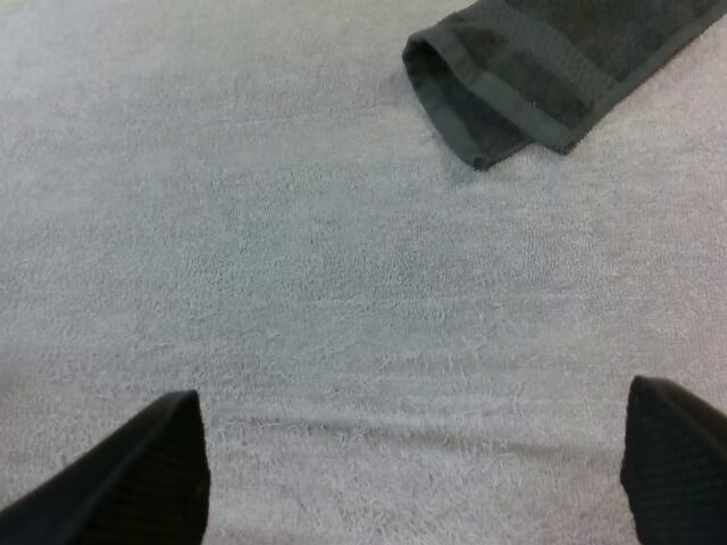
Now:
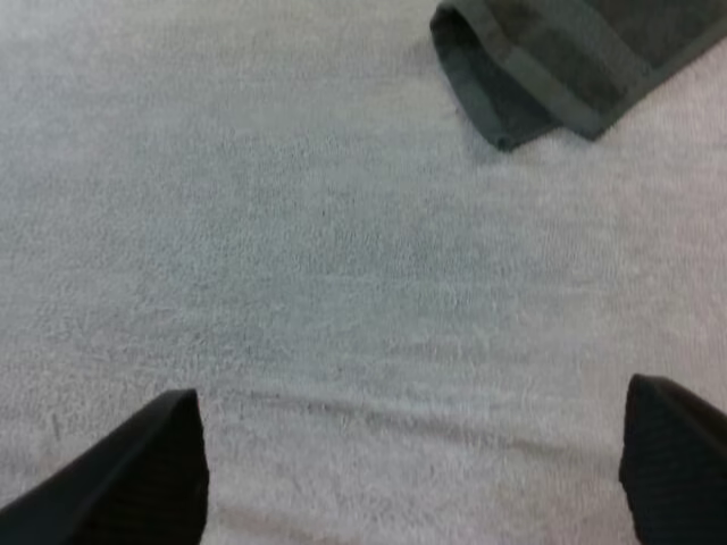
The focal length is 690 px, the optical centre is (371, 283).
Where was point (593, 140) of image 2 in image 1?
[564, 153]
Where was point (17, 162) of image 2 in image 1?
[15, 215]
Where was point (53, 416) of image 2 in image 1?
[63, 456]
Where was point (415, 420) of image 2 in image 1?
[411, 433]
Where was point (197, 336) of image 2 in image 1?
[196, 369]
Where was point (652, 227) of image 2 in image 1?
[626, 231]
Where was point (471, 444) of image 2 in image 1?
[468, 451]
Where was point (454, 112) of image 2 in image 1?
[431, 137]
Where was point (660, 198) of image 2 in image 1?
[632, 202]
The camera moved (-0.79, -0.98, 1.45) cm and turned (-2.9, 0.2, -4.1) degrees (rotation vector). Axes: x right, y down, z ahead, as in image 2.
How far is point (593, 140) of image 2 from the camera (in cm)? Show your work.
Match in image 1: (564, 153)
Lens distortion: small
Without the rotation = (564, 153) rotated by (2.9, -0.2, 4.1) degrees = (574, 131)
Parallax in x = 574 − 593 = -19 px
Pixels from centre = 574 − 371 = 203 px
Depth = (focal length × move right − pixels from centre × move ahead) ÷ parallax = (690 × (-0.79) − 203 × 1.45) ÷ (-19) = (-545.1 − 294.35) ÷ (-19) = -839.45 ÷ (-19) = 44.2 cm
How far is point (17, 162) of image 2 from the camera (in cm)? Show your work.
Match in image 1: (15, 215)
Lens distortion: small
Without the rotation = (15, 215) rotated by (2.9, -0.2, 4.1) degrees = (16, 154)
Parallax in y = 154 − 162 = -8 px, too small to triangulate
Depth ≈ 56.2 cm
